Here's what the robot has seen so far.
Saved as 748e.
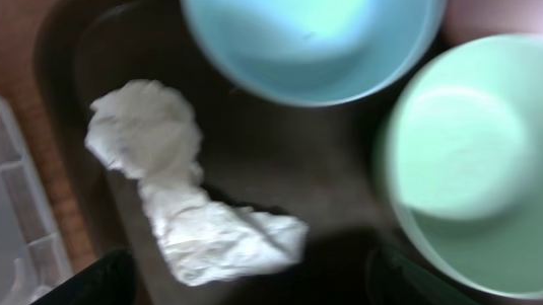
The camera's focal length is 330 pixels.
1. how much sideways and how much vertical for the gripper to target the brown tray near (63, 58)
left by 4.2 inches, up by 1.4 inches
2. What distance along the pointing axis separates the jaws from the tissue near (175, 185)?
~2.7 inches
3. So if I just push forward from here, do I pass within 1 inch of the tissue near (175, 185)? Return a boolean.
false
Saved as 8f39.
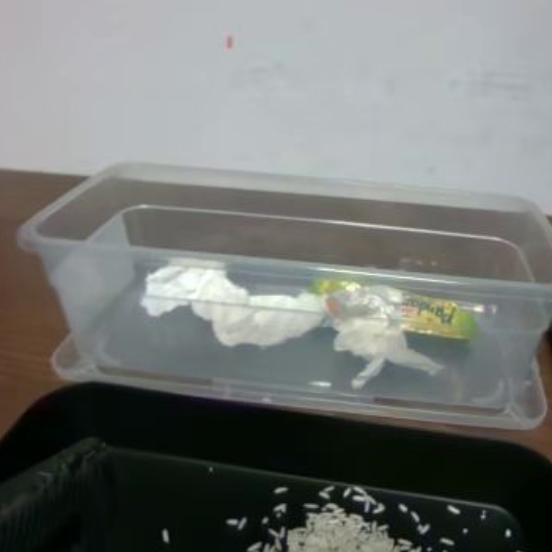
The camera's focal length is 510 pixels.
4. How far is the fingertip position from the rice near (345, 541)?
~7.2 inches
